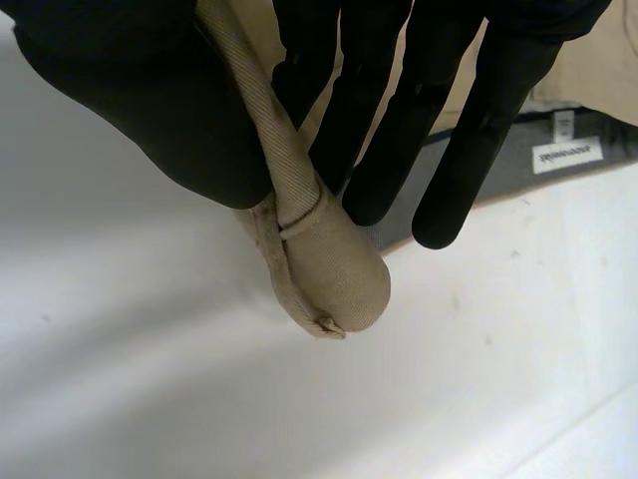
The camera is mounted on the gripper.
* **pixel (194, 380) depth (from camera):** 165 millimeters
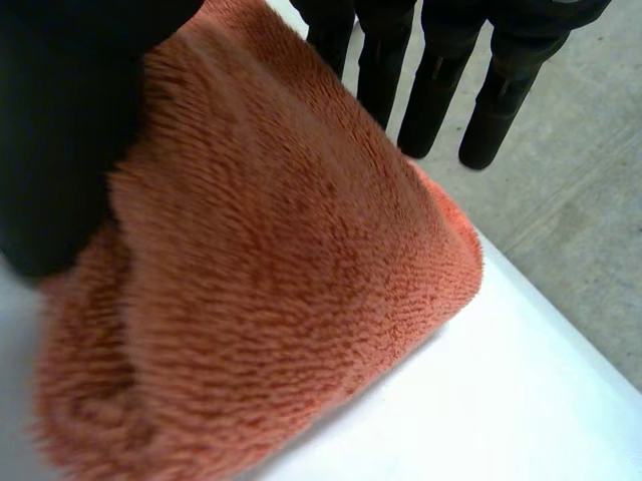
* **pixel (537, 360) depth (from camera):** 287 millimeters
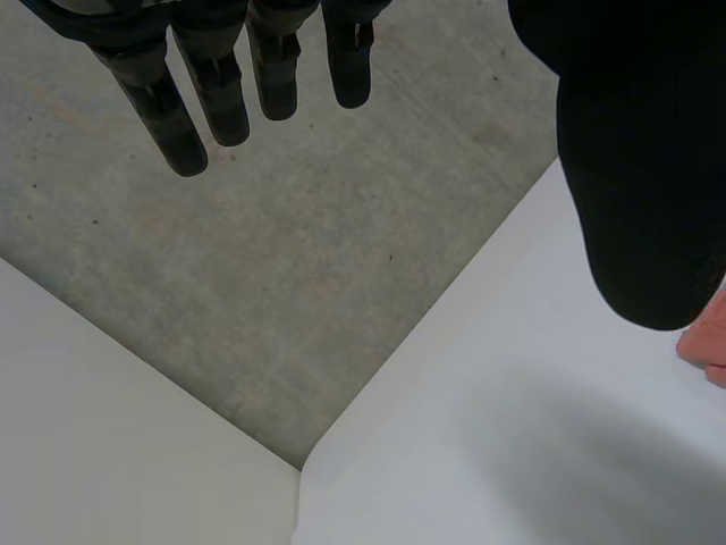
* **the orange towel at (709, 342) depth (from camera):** 247 millimeters
